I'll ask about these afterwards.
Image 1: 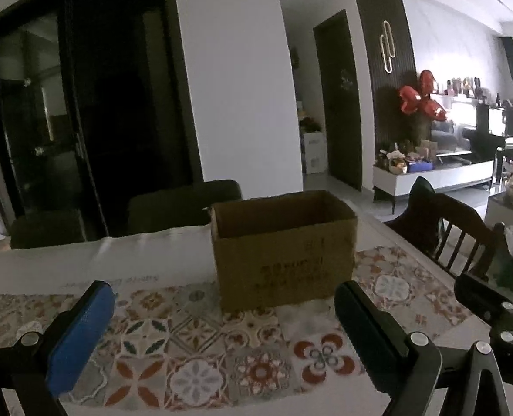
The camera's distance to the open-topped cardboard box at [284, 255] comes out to 39.8 cm.
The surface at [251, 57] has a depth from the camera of 131.3 cm.
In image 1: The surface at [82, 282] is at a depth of 53.1 cm.
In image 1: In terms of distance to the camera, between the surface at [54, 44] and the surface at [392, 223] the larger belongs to the surface at [54, 44].
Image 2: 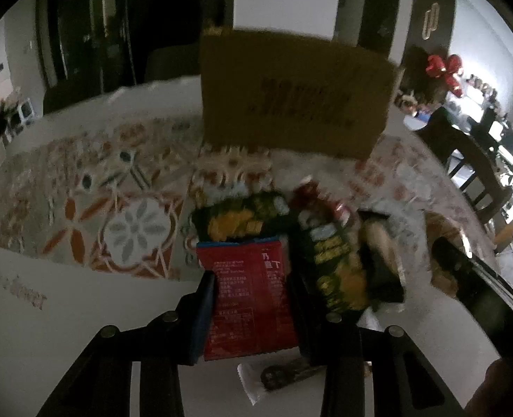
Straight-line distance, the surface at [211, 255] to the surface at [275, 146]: 19.3 cm.
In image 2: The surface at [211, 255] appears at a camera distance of 11.5 cm.
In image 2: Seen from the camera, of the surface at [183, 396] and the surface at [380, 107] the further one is the surface at [380, 107].
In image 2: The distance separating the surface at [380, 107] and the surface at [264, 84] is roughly 14.0 cm.
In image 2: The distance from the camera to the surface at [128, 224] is 18.3 cm.
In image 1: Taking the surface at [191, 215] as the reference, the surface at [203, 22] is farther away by 37.7 cm.
